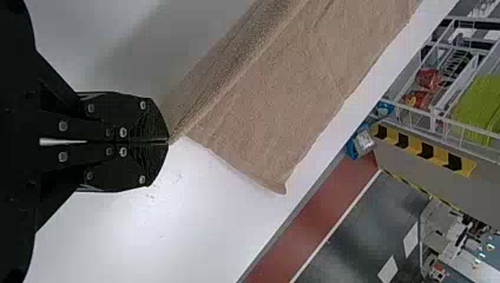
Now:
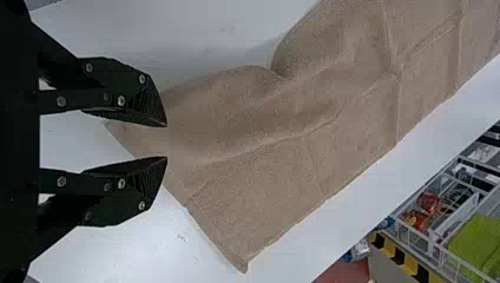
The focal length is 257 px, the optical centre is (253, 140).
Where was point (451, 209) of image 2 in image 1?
[449, 81]
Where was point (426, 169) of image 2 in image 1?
[426, 21]
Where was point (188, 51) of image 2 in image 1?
out of view
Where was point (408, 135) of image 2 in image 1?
out of view
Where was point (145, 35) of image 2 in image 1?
out of view
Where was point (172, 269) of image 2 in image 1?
[123, 217]
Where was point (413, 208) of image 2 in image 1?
[411, 88]
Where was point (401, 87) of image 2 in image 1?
out of view
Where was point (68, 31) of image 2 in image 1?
out of view
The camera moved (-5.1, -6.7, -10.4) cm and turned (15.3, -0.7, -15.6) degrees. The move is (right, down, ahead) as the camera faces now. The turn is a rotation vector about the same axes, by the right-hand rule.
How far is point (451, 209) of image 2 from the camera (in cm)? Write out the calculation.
In image 1: (449, 81)
Lens distortion: small
Corrected for the turn = (449, 81) rotated by (-15.3, 0.7, 15.6) degrees = (454, 205)
Shift in y = 205 - 209 = -4 px, too small to triangulate
Depth ≈ 198.2 cm
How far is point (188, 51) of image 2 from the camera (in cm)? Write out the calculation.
In image 1: out of view, so can't triangulate
Depth ≈ 26.0 cm
